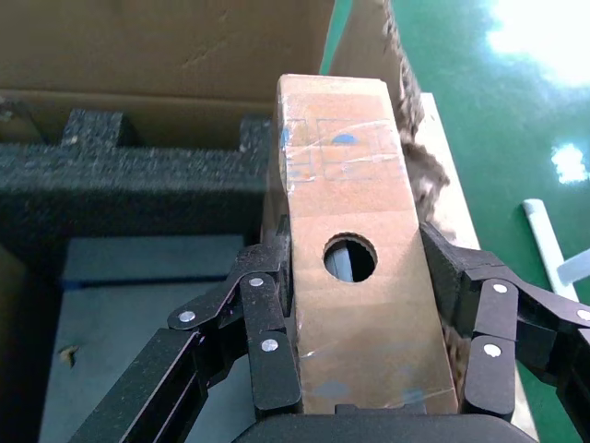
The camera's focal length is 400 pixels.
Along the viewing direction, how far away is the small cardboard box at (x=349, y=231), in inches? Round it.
6 inches
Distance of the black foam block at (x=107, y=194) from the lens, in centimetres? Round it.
32 centimetres
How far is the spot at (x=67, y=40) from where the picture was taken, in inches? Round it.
12 inches
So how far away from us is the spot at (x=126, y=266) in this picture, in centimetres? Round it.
37 centimetres
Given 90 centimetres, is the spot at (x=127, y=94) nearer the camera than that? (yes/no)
Yes
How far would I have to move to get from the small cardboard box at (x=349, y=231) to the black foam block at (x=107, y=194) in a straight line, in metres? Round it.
0.24 metres
